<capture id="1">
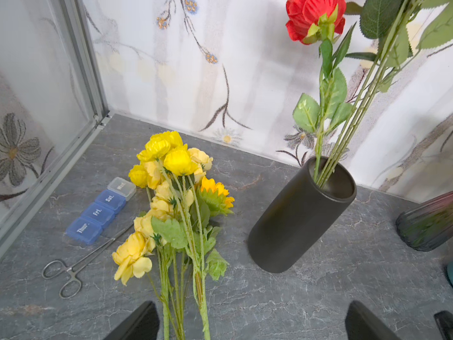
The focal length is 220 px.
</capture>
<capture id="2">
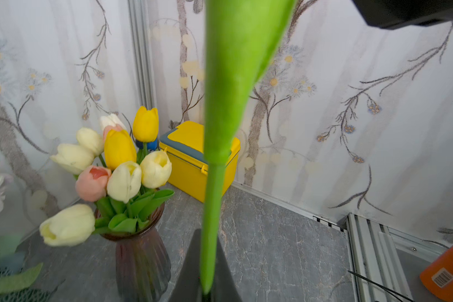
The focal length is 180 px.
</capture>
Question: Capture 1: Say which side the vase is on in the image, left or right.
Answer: Right

